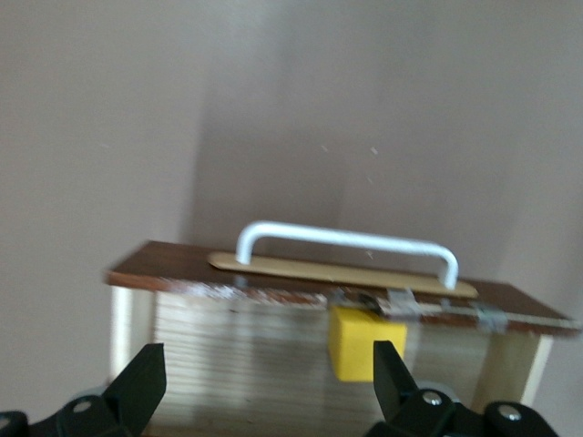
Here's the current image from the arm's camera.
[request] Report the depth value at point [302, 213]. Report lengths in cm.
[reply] 40 centimetres.
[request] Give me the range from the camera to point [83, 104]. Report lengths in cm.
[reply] 36 centimetres.
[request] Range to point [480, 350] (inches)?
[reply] 13 inches.
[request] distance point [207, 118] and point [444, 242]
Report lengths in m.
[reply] 0.31 metres.
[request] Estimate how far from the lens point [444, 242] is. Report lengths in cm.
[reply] 42 centimetres.
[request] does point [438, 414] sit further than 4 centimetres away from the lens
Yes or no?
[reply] Yes.
